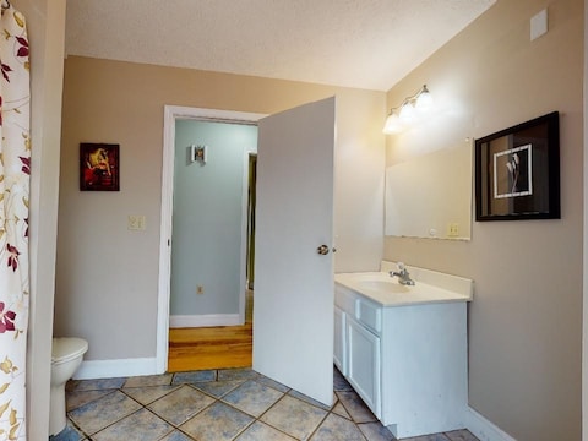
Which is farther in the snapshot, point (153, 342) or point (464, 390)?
point (153, 342)

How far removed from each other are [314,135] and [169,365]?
6.67ft

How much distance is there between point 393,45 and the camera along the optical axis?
2128 mm

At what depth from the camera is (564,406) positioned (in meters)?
1.38

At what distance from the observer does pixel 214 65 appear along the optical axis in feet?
7.76

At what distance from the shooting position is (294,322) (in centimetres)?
216

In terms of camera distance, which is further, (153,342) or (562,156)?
(153,342)

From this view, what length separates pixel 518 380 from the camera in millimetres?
1591

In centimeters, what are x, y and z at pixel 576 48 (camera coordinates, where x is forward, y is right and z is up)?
(135, 112, 69)

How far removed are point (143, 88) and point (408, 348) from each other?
97.3 inches

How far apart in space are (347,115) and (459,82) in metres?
0.89

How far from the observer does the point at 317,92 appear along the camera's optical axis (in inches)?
104

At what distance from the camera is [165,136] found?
235 cm

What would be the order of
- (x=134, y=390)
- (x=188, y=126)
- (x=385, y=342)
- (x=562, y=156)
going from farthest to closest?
(x=188, y=126), (x=134, y=390), (x=385, y=342), (x=562, y=156)

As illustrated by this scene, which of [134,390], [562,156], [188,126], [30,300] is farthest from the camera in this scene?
[188,126]

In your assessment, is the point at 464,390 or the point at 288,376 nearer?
the point at 464,390

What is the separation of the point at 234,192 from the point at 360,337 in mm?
2118

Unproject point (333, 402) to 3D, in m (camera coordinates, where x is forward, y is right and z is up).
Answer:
(2.02, 0.24, -1.14)

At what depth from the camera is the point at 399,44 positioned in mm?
2112

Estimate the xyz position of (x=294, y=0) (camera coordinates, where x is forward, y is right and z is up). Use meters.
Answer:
(1.69, 0.00, 1.16)

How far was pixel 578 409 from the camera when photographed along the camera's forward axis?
52.1 inches

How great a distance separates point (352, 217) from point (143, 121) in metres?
1.78

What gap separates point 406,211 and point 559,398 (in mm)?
1335
